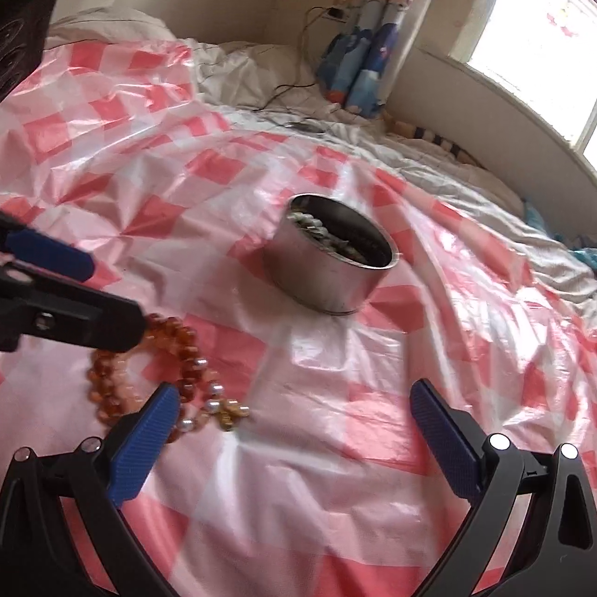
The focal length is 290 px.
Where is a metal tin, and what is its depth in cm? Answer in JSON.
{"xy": [328, 282], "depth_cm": 19.4}
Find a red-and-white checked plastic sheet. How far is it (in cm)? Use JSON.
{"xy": [328, 495], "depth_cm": 11.3}
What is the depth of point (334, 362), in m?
0.177
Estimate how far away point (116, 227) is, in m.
0.216
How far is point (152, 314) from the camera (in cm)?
15.9
